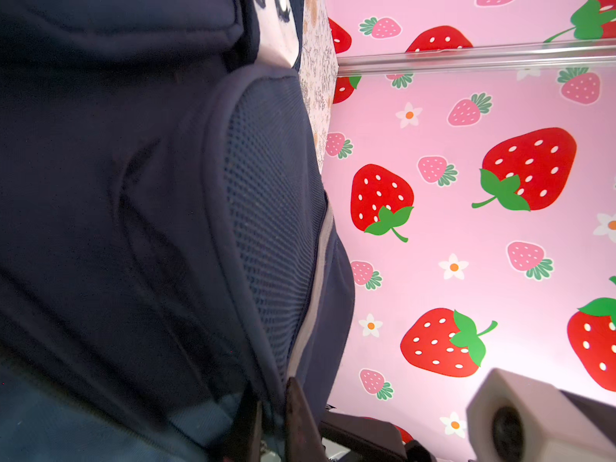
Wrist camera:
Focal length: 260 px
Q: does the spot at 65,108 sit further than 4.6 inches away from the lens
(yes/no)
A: no
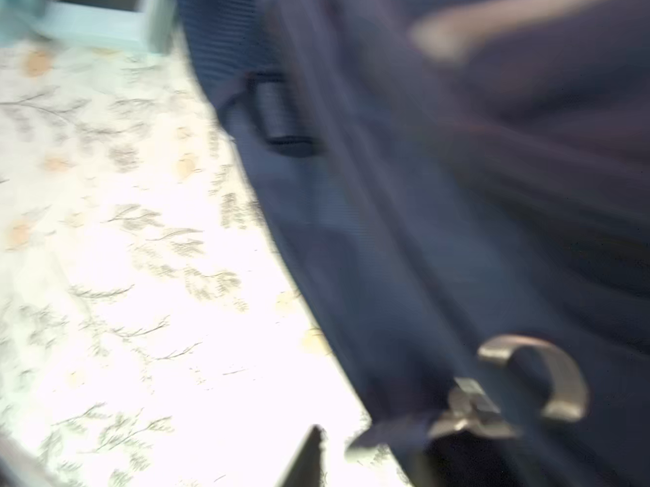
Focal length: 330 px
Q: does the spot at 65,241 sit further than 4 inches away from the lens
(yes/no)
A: yes
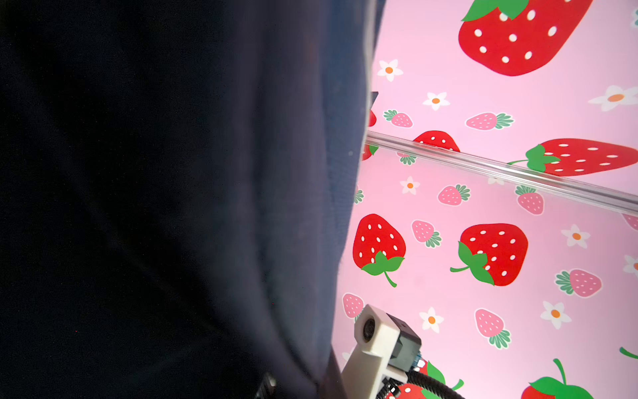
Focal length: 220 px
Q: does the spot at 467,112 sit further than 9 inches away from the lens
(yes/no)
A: yes
